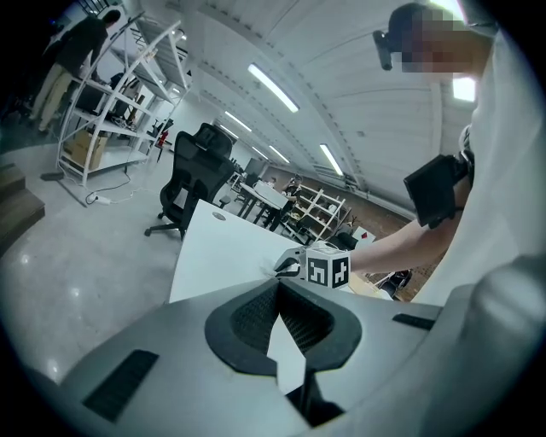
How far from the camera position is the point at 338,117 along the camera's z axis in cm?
206.0

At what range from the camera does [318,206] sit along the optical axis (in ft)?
14.40

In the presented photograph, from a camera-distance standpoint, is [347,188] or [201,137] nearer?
[201,137]

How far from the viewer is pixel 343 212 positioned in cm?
415.3

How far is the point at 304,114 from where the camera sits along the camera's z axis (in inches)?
103.46

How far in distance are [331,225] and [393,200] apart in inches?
85.91

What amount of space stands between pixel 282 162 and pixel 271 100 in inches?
120.38

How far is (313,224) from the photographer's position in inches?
172.21

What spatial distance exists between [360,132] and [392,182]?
63.51 inches

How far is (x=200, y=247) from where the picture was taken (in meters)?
0.26

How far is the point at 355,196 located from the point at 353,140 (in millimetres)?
2321

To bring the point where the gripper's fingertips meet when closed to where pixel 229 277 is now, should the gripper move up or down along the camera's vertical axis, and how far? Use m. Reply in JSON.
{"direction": "down", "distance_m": 0.074}

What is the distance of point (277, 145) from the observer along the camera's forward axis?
16.999ft

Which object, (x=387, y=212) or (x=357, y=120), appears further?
(x=387, y=212)

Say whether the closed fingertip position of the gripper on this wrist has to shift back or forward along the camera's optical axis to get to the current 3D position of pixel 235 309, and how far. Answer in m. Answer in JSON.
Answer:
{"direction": "back", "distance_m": 0.047}

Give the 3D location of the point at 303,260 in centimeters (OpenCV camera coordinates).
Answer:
(6.1, 10.1, 27.8)

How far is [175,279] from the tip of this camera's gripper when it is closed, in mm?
178

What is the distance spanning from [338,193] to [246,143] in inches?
177.71

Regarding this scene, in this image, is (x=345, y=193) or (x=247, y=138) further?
(x=247, y=138)

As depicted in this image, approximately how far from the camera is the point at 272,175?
602.0 cm

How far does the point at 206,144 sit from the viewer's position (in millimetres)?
719

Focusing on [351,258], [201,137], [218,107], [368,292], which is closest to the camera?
[351,258]

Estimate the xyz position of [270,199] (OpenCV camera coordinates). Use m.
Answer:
(-0.110, -0.341, 2.608)

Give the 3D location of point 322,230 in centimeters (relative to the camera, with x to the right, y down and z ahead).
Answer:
(146.3, 46.9, 390.3)

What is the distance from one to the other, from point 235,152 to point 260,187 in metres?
3.92

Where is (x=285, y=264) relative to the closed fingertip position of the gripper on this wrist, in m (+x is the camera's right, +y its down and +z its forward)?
(0.016, 0.072, 0.213)

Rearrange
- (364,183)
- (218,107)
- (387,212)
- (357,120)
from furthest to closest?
(218,107), (364,183), (387,212), (357,120)
